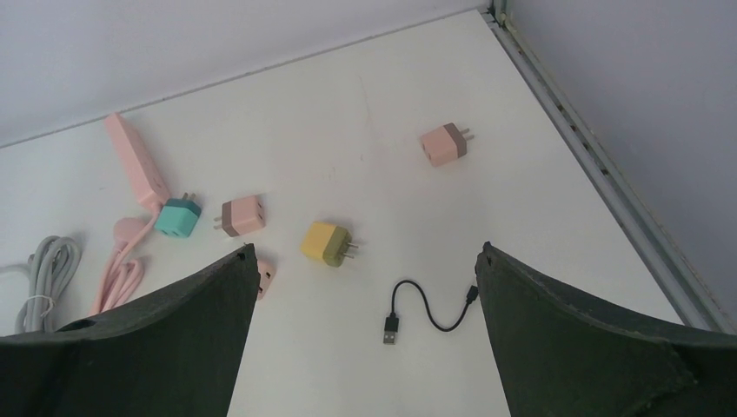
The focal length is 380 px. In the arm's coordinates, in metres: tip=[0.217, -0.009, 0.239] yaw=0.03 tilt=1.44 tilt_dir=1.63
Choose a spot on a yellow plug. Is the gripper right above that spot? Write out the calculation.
Yellow plug: at (326, 243)
Spot straight below the gripper: (419, 356)
Gap right in the image ≈ -0.092 m
Gap up in the image ≈ 0.116 m
Image right, in the arm's axes = (cos(yaw), sin(yaw)) = (cos(0.03), sin(0.03)) = (1.000, 0.030)
Image up, in the arm's axes = (-sin(yaw), cos(yaw)) = (-0.030, 1.000)
Move = gap right · image right + gap up · image up = -0.092 · (1.000, 0.030) + 0.116 · (-0.030, 1.000) = (-0.095, 0.113) m
New position = tip + move = (0.217, -0.009) + (-0.095, 0.113) = (0.122, 0.104) m
Distance to move = √((-0.095)² + 0.113²) = 0.148 m
Lined up (within 0.02 m)? 0.148 ≥ 0.02, so no
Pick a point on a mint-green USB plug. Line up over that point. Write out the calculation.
Mint-green USB plug: at (177, 217)
Spot straight below the gripper: (419, 356)
Gap right in the image ≈ -0.294 m
Gap up in the image ≈ 0.174 m
Image right, in the arm's axes = (cos(yaw), sin(yaw)) = (cos(0.03), sin(0.03)) = (1.000, 0.030)
Image up, in the arm's axes = (-sin(yaw), cos(yaw)) = (-0.030, 1.000)
Move = gap right · image right + gap up · image up = -0.294 · (1.000, 0.030) + 0.174 · (-0.030, 1.000) = (-0.299, 0.165) m
New position = tip + move = (0.217, -0.009) + (-0.299, 0.165) = (-0.082, 0.156) m
Distance to move = √((-0.299)² + 0.165²) = 0.342 m
Lined up to begin with (within 0.02 m)? 0.342 ≥ 0.02, so no
